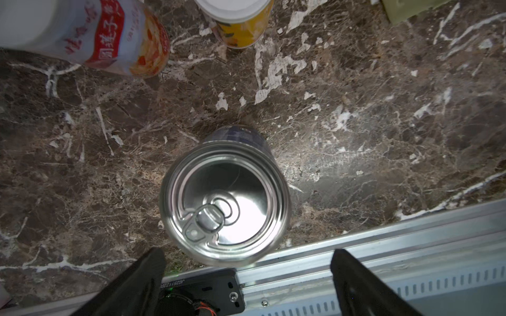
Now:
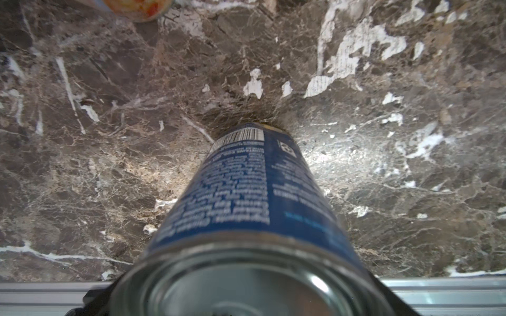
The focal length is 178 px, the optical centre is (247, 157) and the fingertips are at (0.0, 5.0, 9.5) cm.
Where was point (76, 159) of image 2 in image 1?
[107, 175]
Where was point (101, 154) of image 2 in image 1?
[124, 168]
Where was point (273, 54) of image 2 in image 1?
[230, 82]
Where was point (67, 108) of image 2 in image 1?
[101, 139]
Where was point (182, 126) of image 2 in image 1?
[180, 137]
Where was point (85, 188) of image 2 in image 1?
[113, 197]
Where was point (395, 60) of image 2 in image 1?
[303, 73]
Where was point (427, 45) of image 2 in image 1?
[318, 61]
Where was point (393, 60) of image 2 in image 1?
[302, 73]
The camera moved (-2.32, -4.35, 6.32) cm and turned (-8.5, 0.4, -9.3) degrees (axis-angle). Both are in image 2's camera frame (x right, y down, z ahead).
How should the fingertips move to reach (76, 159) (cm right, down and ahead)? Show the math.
In image 1: (107, 175)
Lens distortion: small
Without the rotation = (107, 175) rotated by (8.5, -0.4, 9.3) degrees = (105, 125)
Disparity in y = 125 - 159 = -34 px
Pixels from centre = 125 - 157 = -32 px
Depth = (focal length · move down - pixels from centre · move ahead) / disparity = (178 · (-4.35) - (-32) · 6.32) / (-34) = (-774.3 - (-202.24)) / (-34) = -572.06 / (-34) = 16.8 cm
Right of the camera = (x - centre x) · depth / focal length = (76 - 247) · 16.8 / 178 = -16.1 cm
Down from the camera = (y - centre y) · depth / focal length = (159 - 157) · 16.8 / 178 = 0.2 cm
From the fingertips = (right, down, depth) - fingertips = (-16.1, 0.2, 16.8) - (0.0, 5.0, 9.5) = (-16.1, -4.8, 7.3) cm
If I closed now, would that point be between the fingertips? no
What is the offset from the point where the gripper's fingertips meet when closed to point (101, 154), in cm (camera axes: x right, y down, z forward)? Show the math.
In image 1: (124, 168)
Lens distortion: small
Without the rotation = (124, 168) rotated by (8.5, -0.4, 9.3) degrees = (123, 121)
Disparity in y = 121 - 154 = -33 px
Pixels from centre = 121 - 157 = -36 px
Depth = (focal length · move down - pixels from centre · move ahead) / disparity = (178 · (-4.35) - (-36) · 6.32) / (-33) = (-774.3 - (-227.52)) / (-33) = -546.78 / (-33) = 16.6 cm
Right of the camera = (x - centre x) · depth / focal length = (101 - 247) · 16.6 / 178 = -13.6 cm
Down from the camera = (y - centre y) · depth / focal length = (154 - 157) · 16.6 / 178 = -0.3 cm
From the fingertips = (right, down, depth) - fingertips = (-13.6, -0.3, 16.6) - (0.0, 5.0, 9.5) = (-13.6, -5.3, 7.1) cm
If I closed now, would that point be between the fingertips? no
